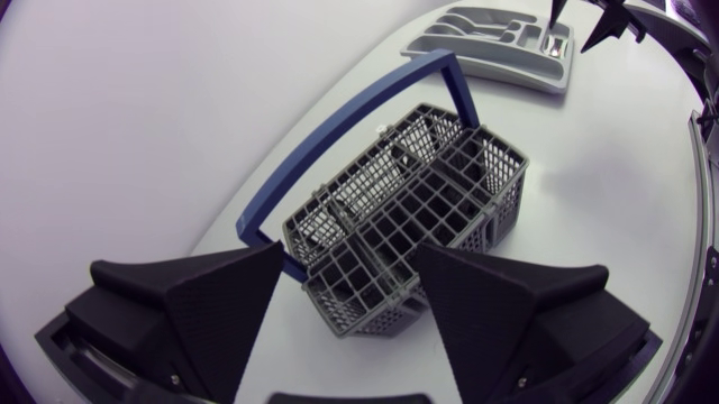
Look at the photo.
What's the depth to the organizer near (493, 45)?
That's 0.395 meters.
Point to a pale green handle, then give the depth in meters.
I can't tell, because I don't see any pale green handle.
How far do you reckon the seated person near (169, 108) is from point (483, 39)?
I can't find the seated person in this picture.
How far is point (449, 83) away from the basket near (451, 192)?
They're about 0.092 meters apart.
